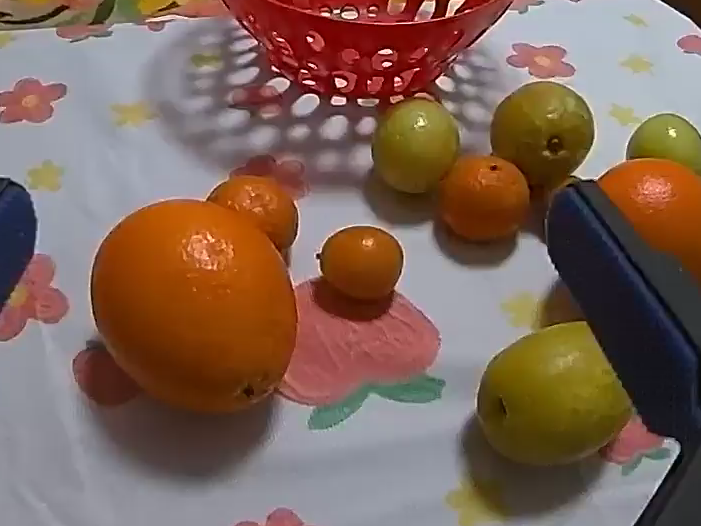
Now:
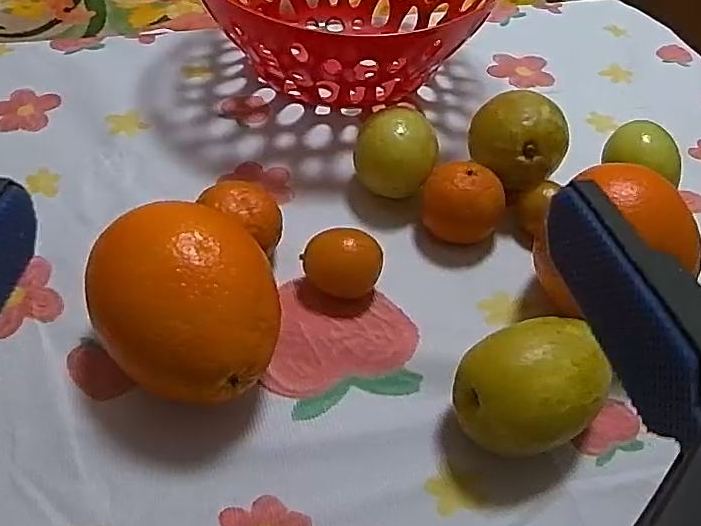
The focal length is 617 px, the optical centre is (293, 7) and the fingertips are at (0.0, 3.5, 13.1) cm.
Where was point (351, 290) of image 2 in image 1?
[369, 291]
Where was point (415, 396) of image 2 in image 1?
[436, 403]
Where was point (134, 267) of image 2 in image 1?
[142, 269]
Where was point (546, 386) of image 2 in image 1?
[577, 396]
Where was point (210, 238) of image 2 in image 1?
[222, 240]
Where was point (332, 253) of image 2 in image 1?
[350, 252]
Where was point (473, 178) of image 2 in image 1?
[497, 173]
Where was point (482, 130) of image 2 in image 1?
[505, 123]
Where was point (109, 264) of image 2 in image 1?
[116, 265]
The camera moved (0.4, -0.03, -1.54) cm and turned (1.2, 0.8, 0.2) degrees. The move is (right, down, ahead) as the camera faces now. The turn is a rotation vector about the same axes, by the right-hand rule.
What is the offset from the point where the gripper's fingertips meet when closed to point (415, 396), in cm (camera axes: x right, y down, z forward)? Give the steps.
In image 1: (436, 403)
Lens distortion: too large to triangulate
Depth: about 22.2 cm
Right of the camera: about 5.2 cm
Down from the camera: about 16.7 cm
Offset = (right, down, depth) - fingertips = (5.2, 16.7, 22.2) - (0.0, 3.5, 13.1) = (5.2, 13.2, 9.1) cm
Between the fingers? no
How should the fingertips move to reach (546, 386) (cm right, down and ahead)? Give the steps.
In image 1: (577, 396)
Lens distortion: too large to triangulate
Depth: about 17.4 cm
Right of the camera: about 9.0 cm
Down from the camera: about 13.4 cm
Offset = (right, down, depth) - fingertips = (9.0, 13.4, 17.4) - (0.0, 3.5, 13.1) = (9.0, 9.9, 4.3) cm
Between the fingers? no
